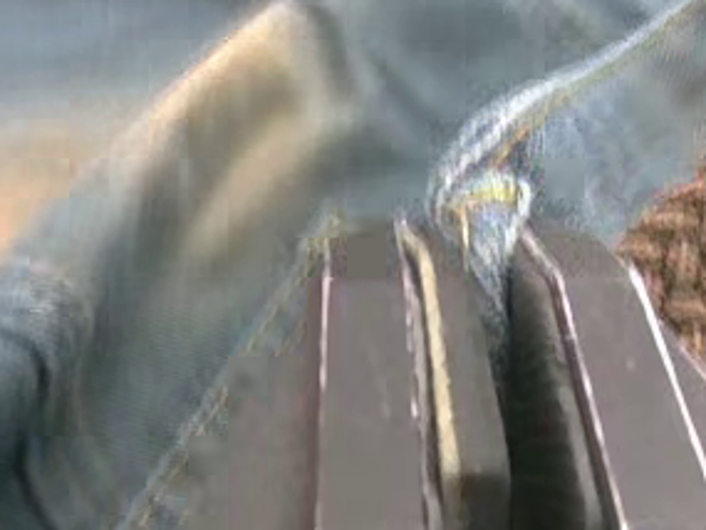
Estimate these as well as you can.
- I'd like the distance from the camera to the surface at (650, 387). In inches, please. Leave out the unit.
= 2.6
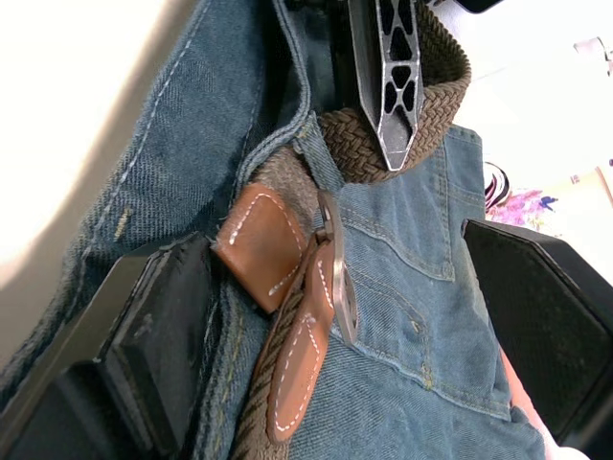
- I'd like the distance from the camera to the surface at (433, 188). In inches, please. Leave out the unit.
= 12.2
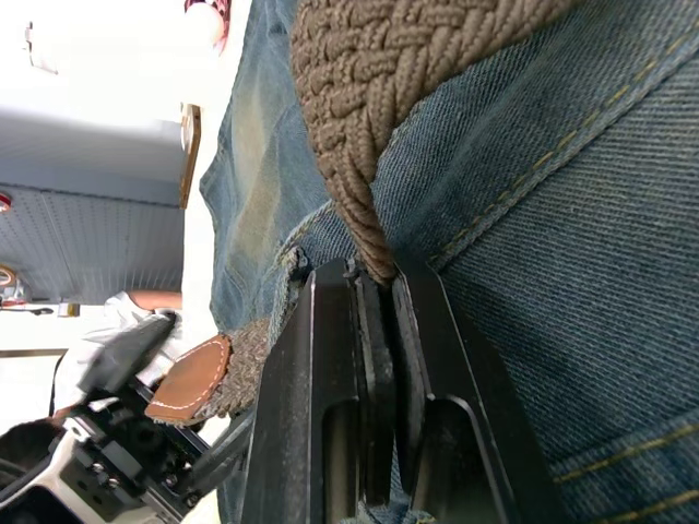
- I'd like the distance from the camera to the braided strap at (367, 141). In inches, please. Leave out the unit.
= 2.8
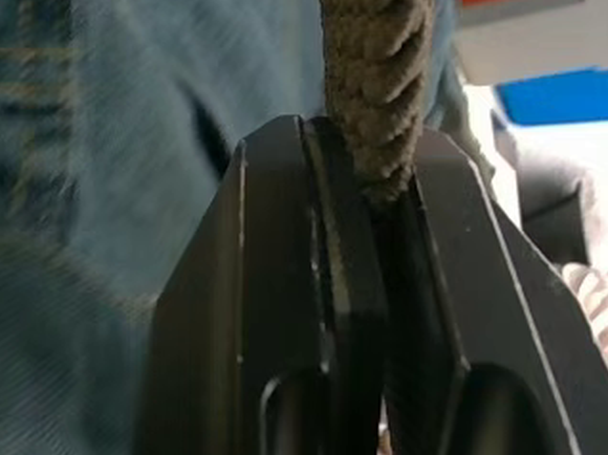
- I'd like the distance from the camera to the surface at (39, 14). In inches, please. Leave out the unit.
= 5.5
